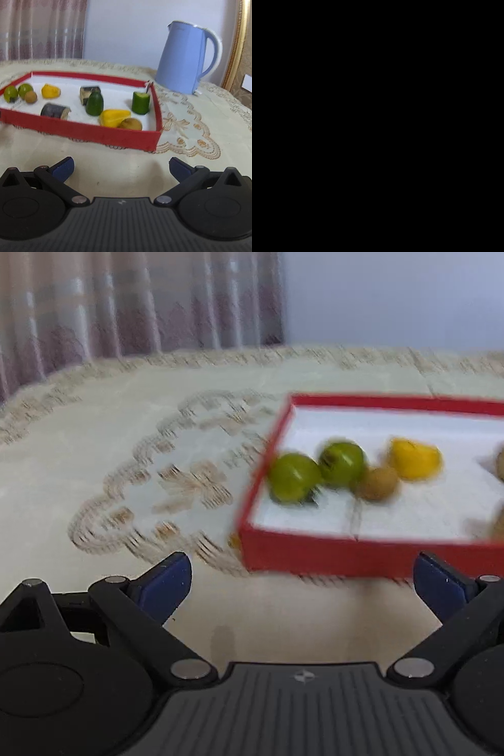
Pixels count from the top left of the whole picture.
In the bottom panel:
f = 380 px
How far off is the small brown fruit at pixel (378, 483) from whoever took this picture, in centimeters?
24.4 cm
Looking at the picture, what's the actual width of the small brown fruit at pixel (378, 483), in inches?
0.9 in
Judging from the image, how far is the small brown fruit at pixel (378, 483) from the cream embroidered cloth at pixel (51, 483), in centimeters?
28.2 cm
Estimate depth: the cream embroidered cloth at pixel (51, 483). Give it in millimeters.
293 mm
